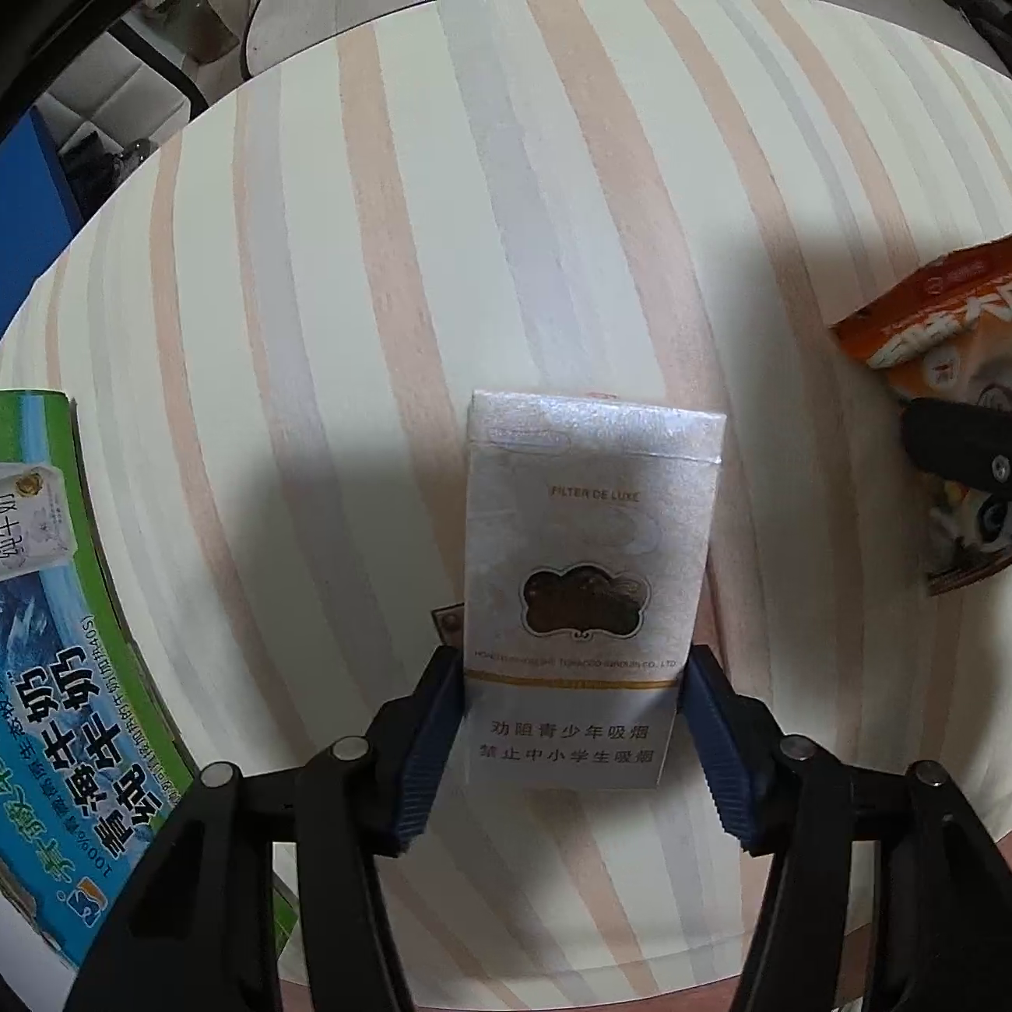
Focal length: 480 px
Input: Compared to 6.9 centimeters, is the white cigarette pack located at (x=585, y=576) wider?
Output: no
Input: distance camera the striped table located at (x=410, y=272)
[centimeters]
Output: 9.0 centimeters
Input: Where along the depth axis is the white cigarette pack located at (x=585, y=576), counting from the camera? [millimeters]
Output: 103 millimeters
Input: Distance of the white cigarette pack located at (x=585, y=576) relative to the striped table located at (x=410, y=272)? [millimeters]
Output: 78 millimeters
